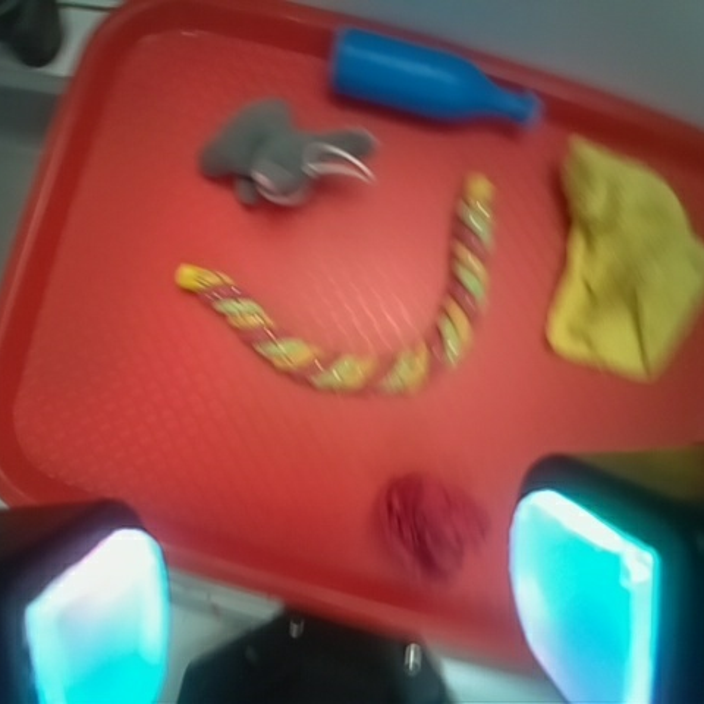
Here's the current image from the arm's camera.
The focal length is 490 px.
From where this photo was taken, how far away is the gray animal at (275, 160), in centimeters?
21.2 centimeters
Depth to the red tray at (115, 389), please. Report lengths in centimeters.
24.5 centimeters
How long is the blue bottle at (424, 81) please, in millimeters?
106 millimeters
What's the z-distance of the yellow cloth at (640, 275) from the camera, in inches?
9.1 inches
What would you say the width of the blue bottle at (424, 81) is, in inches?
1.2 inches
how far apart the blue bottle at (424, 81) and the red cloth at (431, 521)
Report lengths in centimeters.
20.8 centimeters
